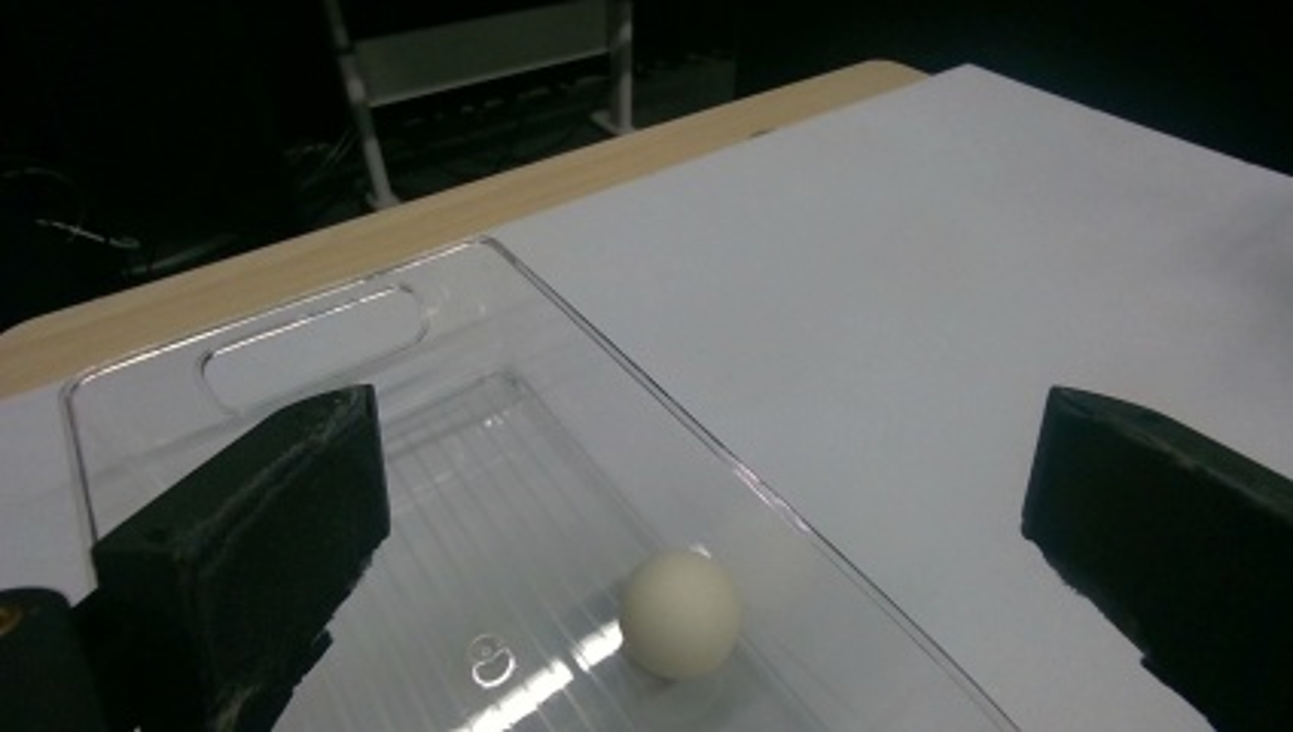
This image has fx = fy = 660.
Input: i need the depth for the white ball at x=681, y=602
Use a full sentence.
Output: The distance from the camera to the white ball at x=681, y=602 is 0.206 meters.
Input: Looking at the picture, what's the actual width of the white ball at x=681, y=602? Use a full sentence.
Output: To grasp the white ball at x=681, y=602, the gripper must open about 0.038 meters.
